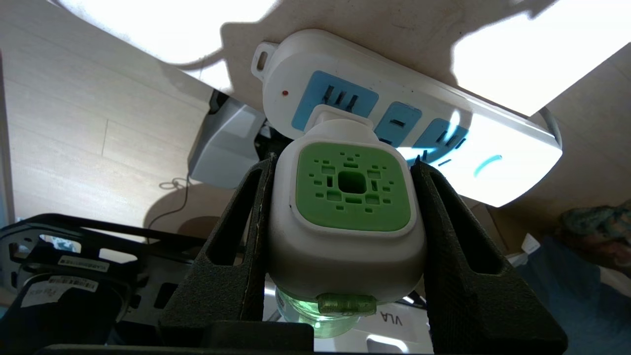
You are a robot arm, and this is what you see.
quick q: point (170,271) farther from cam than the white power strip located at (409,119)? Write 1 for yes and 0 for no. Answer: 1
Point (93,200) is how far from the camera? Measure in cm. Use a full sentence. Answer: The depth of point (93,200) is 142.2 cm.
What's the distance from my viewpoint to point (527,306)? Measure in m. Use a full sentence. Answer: The depth of point (527,306) is 0.068 m.
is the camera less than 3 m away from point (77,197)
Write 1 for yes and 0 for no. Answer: 1
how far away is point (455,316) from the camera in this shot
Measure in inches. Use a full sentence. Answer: Relative to the camera, point (455,316) sits at a depth of 3.0 in.
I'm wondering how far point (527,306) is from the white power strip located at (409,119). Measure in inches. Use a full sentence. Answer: The direct distance between the white power strip located at (409,119) and point (527,306) works out to 5.3 in.
